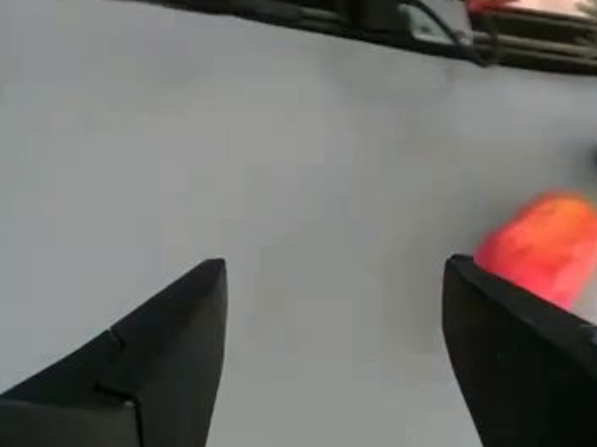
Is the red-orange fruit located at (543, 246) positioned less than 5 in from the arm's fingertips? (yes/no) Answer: No
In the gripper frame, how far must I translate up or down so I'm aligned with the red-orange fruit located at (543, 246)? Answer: Down 3.2 in
